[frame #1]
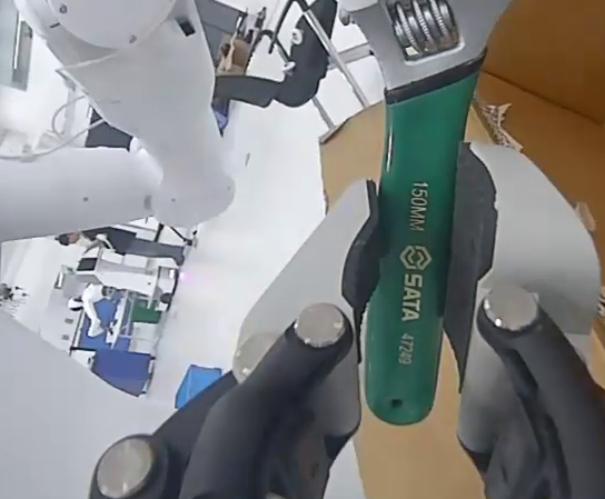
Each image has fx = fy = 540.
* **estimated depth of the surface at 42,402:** 42.4 cm
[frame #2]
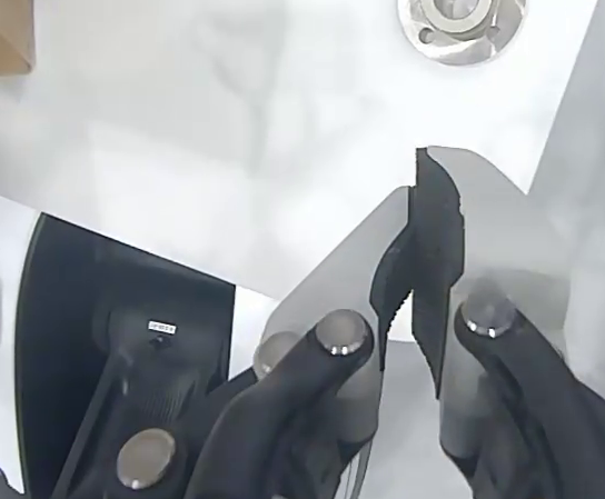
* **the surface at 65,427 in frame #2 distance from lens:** 85.4 cm
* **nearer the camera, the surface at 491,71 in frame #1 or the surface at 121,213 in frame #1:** the surface at 491,71 in frame #1
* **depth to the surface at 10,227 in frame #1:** 57.8 cm
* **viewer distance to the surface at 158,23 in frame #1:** 40.4 cm
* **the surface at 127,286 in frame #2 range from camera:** 80.8 cm
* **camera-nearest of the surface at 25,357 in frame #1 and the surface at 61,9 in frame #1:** the surface at 61,9 in frame #1
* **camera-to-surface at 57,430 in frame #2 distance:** 85.2 cm
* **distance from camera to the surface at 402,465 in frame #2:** 105.5 cm
